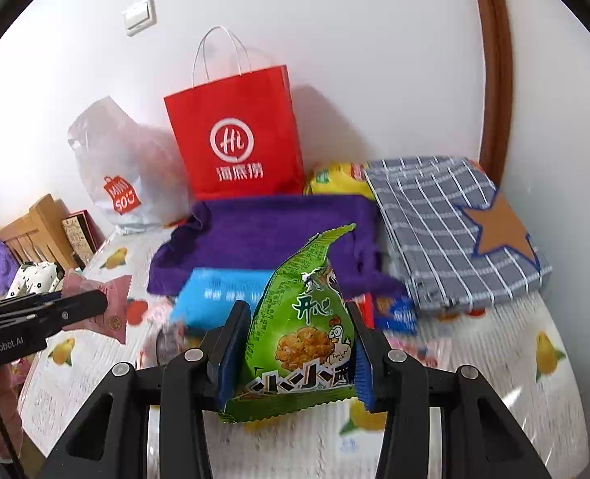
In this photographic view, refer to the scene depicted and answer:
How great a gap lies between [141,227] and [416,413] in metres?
0.61

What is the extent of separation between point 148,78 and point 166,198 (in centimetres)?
31.5

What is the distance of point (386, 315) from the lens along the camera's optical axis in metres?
0.27

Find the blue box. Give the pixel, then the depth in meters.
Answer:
[217, 297], 0.265 meters

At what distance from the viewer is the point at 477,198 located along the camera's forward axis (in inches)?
14.71

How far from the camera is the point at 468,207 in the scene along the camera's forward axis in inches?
14.82

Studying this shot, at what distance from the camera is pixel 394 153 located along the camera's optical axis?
1.737ft

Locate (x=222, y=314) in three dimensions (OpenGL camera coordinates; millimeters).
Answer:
(-76, -79, -248)

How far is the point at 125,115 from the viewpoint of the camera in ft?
1.27

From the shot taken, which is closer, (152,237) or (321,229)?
(321,229)

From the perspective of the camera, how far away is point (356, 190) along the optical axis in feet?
1.51

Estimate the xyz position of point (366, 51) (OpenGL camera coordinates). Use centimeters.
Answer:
(14.6, 38.8, -39.6)

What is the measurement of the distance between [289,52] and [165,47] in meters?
0.29

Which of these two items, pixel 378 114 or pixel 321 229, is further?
pixel 378 114

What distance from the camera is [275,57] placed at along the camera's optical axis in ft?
1.38

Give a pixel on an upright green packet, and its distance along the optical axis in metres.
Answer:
[303, 325], 0.086 metres

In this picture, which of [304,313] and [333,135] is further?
[333,135]

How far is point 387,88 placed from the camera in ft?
1.44

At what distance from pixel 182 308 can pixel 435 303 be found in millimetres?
289
